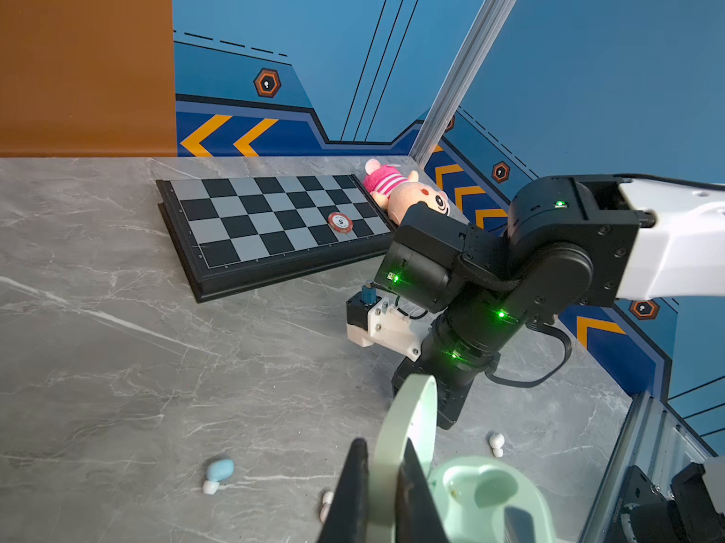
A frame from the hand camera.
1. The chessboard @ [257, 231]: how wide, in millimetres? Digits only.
159
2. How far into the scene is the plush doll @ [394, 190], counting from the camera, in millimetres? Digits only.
578
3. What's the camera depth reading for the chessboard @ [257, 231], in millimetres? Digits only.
414
